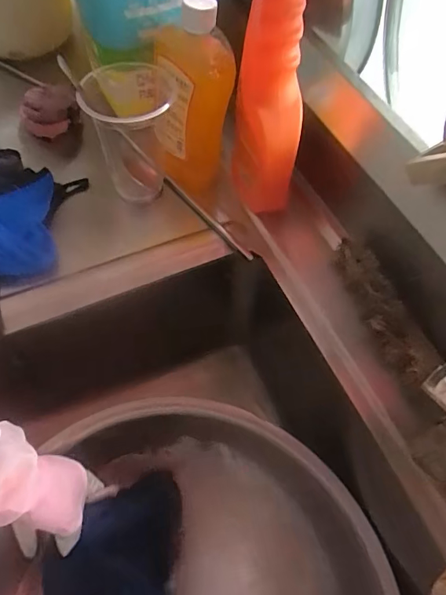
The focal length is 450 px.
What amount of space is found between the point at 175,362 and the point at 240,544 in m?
0.229

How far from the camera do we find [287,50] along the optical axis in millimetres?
351

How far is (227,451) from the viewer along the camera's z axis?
0.535 metres

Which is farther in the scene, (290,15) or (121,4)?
(121,4)

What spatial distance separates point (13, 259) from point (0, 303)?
4.3 centimetres

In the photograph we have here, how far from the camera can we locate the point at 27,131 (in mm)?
525

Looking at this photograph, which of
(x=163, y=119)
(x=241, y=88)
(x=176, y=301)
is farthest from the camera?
(x=176, y=301)

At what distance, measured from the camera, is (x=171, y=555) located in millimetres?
486

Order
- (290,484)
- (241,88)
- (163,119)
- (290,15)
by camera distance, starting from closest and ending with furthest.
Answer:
(290,15)
(241,88)
(163,119)
(290,484)

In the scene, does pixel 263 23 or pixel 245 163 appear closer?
pixel 263 23

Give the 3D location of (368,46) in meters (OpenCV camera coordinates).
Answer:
(0.144, -0.251, 0.456)

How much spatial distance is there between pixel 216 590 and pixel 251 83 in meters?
0.500

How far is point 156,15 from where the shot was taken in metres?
0.407

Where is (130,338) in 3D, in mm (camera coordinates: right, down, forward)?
(-122, 53, 585)

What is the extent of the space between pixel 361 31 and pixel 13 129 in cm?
40.1

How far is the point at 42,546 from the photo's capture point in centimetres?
44.0

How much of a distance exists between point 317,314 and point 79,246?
0.397 m

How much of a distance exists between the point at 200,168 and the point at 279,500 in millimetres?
373

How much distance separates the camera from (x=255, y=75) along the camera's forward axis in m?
0.376

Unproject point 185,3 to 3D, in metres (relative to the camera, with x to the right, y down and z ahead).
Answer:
(-0.031, -0.245, 0.368)

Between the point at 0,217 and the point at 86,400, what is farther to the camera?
the point at 86,400

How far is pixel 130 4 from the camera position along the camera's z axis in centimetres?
41.2

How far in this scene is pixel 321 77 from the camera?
485 millimetres
